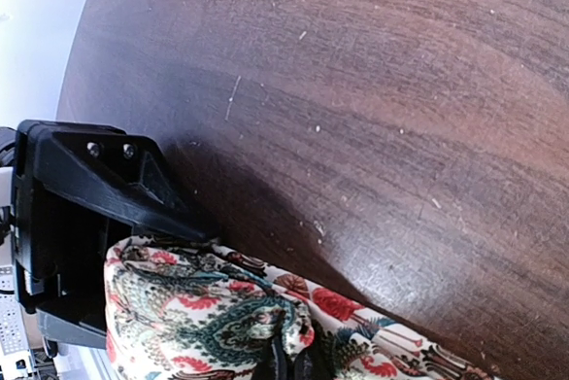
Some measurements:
In the end effector's own frame, reaching the fabric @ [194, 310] takes a move of 0.026 meters left, 0.023 meters up and 0.004 meters back.
